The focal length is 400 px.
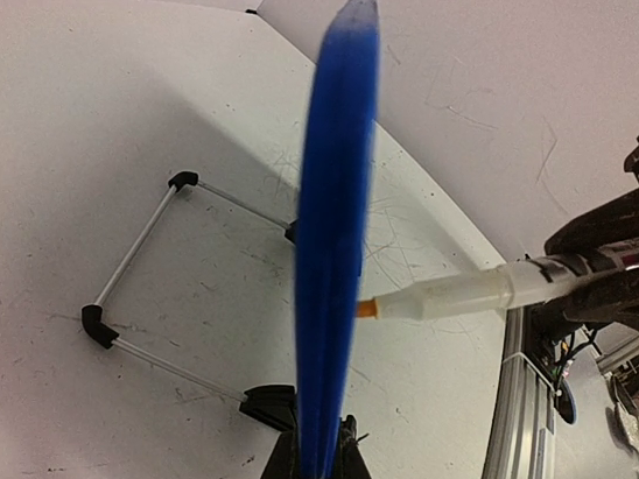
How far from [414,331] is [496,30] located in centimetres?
56.5

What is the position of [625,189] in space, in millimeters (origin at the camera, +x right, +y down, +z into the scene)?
(556, -92, 570)

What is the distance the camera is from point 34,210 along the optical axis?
0.205 metres

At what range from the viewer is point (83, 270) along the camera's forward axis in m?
0.206

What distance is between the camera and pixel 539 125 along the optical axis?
0.615m

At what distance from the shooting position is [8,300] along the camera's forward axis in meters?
0.165

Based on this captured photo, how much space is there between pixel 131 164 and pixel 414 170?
50.2 centimetres

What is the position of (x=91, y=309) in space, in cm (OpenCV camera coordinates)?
(-12.4, 3.8, 19.0)

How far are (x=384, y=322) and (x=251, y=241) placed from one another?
0.142 meters

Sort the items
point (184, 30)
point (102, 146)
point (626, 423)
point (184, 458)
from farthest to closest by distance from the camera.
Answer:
point (626, 423), point (184, 30), point (102, 146), point (184, 458)

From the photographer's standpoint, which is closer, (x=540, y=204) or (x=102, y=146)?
(x=102, y=146)

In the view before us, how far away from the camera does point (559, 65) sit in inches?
22.24

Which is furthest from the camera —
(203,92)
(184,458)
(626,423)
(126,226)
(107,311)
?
(626,423)

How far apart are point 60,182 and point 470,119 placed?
0.656 metres

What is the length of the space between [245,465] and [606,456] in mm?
638

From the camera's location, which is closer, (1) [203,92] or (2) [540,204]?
(1) [203,92]

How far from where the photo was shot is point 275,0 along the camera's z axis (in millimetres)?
773

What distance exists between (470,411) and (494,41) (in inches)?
24.03

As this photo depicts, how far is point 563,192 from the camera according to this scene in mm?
630

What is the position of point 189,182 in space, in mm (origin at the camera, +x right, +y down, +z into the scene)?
(-104, -46, 303)

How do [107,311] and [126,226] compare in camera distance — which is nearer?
[107,311]

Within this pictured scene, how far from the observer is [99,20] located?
14.85 inches

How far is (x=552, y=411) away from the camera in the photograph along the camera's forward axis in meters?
0.422
